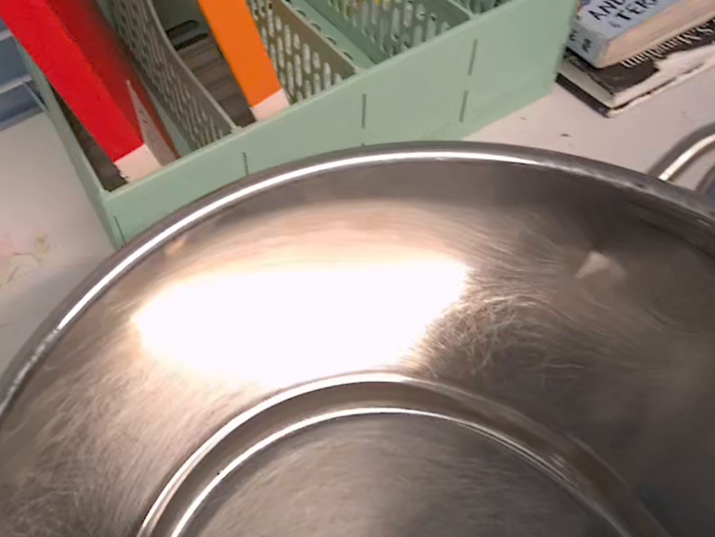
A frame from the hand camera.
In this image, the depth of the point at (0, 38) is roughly four hundred fifty-seven millimetres.
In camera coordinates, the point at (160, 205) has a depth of three hundred forty-one millimetres.
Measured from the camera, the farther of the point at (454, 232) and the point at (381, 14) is the point at (381, 14).
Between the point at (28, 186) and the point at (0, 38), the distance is one hundred twenty-five millimetres.
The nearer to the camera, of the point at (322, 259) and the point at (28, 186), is the point at (322, 259).
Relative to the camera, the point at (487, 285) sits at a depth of two hundred forty-two millimetres.
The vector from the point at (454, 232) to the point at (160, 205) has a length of one hundred eighty-three millimetres.
